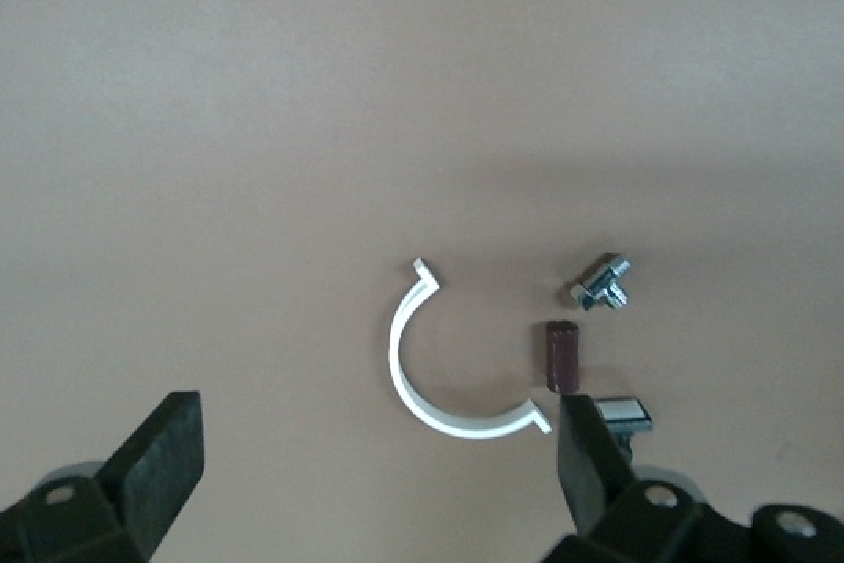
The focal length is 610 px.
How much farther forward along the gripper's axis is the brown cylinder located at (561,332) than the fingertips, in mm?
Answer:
376 millimetres
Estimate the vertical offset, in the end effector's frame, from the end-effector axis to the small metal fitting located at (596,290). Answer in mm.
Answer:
Down 53 millimetres
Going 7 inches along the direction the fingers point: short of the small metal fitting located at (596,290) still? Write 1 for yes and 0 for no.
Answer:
1
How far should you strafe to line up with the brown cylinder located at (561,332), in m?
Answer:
Right 0.138 metres
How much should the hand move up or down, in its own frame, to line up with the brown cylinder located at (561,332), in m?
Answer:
Down 0.091 metres
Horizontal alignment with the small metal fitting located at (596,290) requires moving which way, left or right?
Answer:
Right
